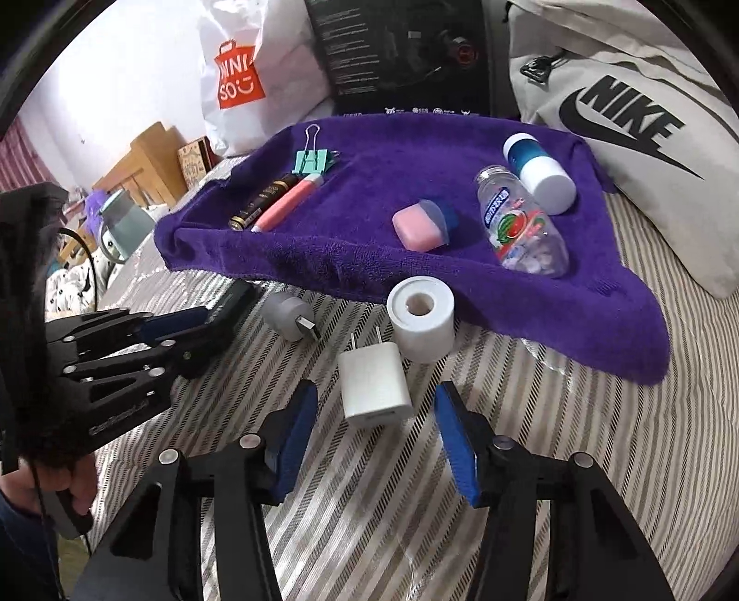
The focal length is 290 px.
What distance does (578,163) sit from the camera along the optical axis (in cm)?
15.9

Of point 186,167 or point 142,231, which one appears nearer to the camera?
point 142,231

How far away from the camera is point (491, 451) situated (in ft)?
0.232

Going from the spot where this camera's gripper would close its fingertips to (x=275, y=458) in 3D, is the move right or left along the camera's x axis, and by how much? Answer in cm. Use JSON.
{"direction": "left", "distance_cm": 2.9}

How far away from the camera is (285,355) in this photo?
0.153 meters

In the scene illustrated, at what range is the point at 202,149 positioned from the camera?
0.570m

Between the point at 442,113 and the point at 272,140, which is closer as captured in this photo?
the point at 442,113

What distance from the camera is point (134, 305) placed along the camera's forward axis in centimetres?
22.4

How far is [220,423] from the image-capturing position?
0.135 m

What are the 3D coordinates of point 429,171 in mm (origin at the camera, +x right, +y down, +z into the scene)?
(46, -123, 219)

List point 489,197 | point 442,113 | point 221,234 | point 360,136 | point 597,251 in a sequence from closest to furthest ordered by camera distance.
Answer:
1. point 597,251
2. point 489,197
3. point 221,234
4. point 442,113
5. point 360,136

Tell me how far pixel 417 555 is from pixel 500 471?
6.1 cm

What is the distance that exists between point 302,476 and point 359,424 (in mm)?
39

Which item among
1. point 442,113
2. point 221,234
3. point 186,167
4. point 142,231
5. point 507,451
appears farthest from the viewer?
point 186,167

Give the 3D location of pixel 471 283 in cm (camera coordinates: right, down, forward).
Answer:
(4.1, -1.3, 11.5)

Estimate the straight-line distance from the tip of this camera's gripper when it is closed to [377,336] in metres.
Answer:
0.031

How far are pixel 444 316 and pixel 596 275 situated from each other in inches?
3.28

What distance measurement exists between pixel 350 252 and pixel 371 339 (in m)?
0.046

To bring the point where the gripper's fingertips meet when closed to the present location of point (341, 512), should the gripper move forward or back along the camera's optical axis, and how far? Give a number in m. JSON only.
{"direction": "back", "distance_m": 0.028}

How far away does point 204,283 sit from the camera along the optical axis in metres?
0.206

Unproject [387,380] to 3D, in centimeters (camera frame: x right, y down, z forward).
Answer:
(0.5, 2.5, 10.7)

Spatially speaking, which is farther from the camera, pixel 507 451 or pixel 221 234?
pixel 221 234

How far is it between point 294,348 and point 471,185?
0.580 feet

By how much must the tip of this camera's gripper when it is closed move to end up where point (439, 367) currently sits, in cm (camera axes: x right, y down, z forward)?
(3.0, -1.1, 0.3)

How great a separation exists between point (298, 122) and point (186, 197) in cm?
20.8

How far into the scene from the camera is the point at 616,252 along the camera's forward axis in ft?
0.338

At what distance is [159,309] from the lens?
207mm
